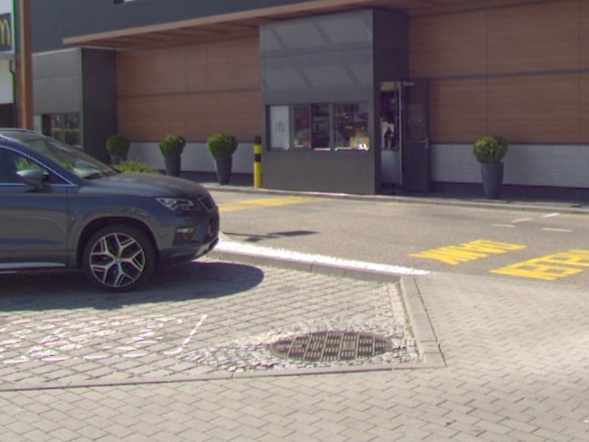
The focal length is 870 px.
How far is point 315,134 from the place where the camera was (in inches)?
775

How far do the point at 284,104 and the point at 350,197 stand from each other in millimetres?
2824

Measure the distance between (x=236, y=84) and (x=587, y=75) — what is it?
33.5ft

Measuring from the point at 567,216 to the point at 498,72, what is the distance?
12.0ft

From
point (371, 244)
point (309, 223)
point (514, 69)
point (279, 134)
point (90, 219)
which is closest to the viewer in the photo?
point (90, 219)

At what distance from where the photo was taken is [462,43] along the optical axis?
17241 mm

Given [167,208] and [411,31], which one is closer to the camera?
[167,208]

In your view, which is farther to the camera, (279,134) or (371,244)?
(279,134)

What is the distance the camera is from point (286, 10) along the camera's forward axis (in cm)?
1874

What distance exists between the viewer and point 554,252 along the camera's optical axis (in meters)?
10.8

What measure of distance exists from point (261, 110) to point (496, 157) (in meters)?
7.75

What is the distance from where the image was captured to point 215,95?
76.9ft

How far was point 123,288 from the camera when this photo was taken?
8810 millimetres

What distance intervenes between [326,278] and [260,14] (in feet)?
45.1

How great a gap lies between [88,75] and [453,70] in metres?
13.0

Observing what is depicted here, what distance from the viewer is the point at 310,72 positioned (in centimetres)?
1901

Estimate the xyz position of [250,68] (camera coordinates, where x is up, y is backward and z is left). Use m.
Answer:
(3.79, -22.23, 1.09)

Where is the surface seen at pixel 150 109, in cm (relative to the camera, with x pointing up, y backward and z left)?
(317, -2571, 410)

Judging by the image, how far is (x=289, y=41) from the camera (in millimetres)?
19500

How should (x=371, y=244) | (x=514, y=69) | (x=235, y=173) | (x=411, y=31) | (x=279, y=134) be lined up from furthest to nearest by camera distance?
(x=235, y=173) > (x=279, y=134) > (x=411, y=31) > (x=514, y=69) > (x=371, y=244)

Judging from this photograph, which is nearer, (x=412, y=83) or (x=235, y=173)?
(x=412, y=83)

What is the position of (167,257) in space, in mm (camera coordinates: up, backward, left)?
(-343, -8810, 1223)

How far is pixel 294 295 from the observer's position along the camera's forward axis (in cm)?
853
